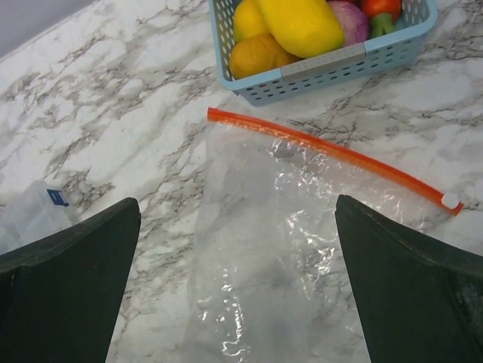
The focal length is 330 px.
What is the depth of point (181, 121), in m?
0.452
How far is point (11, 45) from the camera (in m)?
0.607
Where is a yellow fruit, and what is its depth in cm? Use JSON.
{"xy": [258, 54], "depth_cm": 34.0}
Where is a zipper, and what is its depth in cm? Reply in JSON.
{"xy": [339, 152], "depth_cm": 36.0}
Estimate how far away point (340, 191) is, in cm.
36.2
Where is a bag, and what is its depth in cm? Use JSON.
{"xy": [271, 298], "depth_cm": 36.2}
